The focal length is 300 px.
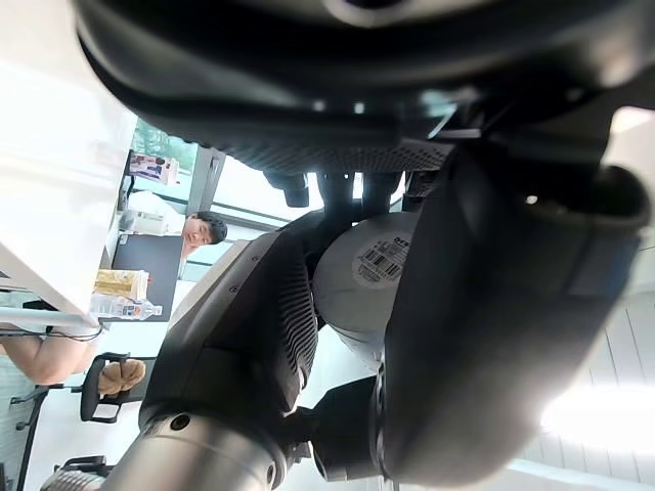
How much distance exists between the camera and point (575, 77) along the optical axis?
0.040m

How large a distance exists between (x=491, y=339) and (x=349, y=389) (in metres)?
0.112

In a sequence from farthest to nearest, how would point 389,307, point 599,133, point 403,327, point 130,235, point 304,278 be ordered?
point 130,235, point 304,278, point 389,307, point 403,327, point 599,133

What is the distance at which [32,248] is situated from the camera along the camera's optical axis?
0.351 metres

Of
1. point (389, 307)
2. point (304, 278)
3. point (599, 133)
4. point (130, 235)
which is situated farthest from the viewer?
point (130, 235)

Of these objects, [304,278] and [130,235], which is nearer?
[304,278]

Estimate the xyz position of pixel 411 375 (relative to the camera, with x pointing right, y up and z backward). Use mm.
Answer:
(14, -24, -63)

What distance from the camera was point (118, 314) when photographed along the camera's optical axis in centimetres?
93.6

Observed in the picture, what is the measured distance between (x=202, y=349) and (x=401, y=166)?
3.64 inches

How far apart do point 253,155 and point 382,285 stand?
0.191 feet

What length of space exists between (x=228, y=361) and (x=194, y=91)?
0.295ft

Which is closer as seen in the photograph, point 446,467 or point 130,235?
point 446,467

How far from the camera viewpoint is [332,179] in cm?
11.4

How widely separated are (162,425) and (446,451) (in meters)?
0.093

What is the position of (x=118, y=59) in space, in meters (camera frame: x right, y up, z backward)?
(-0.032, 0.029, -0.043)

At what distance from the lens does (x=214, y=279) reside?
131 mm

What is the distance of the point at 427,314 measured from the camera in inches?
2.25

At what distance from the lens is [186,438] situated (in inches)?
3.82

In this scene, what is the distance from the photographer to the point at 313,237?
0.475ft

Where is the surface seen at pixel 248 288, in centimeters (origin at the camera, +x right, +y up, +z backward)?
(-3.7, -1.1, -12.0)

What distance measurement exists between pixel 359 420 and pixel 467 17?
14.3cm

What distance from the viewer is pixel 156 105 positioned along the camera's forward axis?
0.049 metres

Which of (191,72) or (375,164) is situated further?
(375,164)
